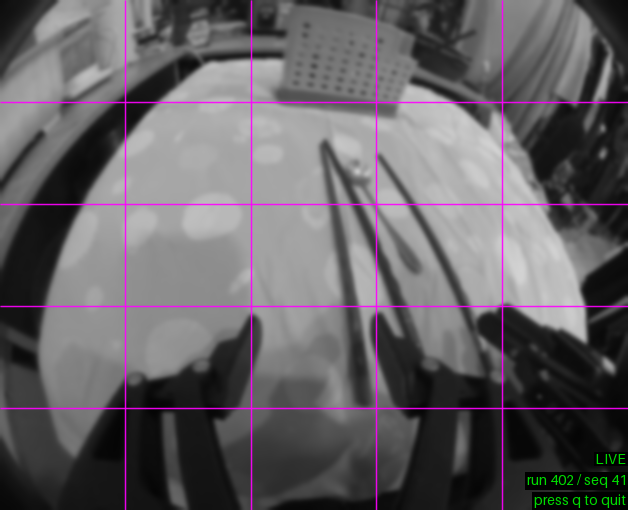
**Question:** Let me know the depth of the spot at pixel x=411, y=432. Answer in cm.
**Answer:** Roughly 11.2 centimetres from the viewpoint.

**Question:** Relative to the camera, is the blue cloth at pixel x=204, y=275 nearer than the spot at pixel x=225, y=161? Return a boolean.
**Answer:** True

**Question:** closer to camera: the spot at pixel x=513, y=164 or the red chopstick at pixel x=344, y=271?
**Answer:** Pretty sure it's the red chopstick at pixel x=344, y=271.

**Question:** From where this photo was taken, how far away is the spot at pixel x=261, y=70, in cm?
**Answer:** Close to 36.3 centimetres.

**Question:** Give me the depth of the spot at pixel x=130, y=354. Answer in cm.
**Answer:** 11.1 centimetres.

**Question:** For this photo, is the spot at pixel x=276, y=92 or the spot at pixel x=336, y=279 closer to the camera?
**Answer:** The spot at pixel x=336, y=279, it seems.

